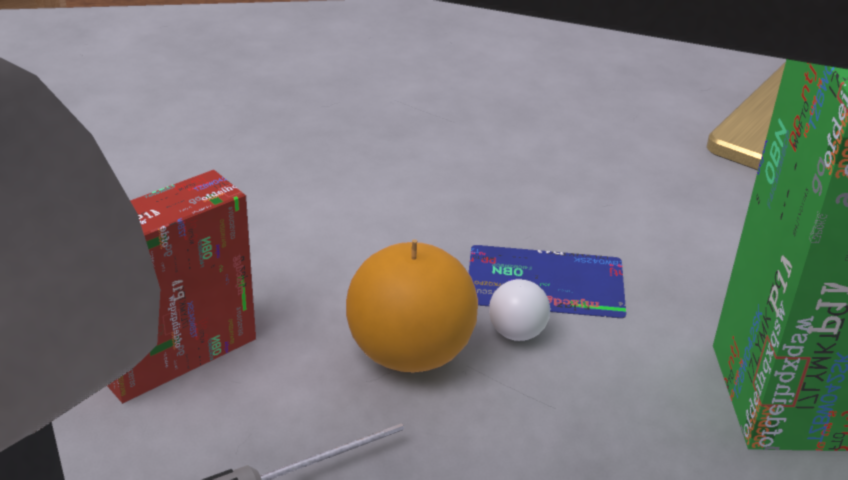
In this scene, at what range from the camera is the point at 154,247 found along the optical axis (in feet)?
1.574

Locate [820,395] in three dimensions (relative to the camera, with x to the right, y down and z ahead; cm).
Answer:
(17.6, 6.9, 48.4)

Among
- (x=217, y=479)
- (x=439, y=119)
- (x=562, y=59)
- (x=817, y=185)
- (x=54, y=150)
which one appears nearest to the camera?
(x=54, y=150)

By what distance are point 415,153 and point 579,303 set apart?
175mm

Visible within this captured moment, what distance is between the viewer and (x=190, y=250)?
19.47 inches

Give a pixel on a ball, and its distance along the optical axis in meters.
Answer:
(519, 310), 0.541 meters

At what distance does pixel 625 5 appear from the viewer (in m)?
0.194

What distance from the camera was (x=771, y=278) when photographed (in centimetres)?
47.8

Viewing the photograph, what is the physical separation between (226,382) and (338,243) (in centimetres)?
12.6

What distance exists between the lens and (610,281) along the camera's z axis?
0.603 m

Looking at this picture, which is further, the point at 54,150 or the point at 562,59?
the point at 562,59

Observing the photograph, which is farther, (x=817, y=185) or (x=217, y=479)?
(x=217, y=479)

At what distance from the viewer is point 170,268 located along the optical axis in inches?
19.36

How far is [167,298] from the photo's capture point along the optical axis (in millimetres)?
499

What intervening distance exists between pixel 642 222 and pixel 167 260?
0.296 meters

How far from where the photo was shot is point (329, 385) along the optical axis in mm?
529

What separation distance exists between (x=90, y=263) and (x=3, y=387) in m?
0.034

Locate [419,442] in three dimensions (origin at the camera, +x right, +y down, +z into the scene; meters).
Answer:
(-0.002, 0.093, 0.501)
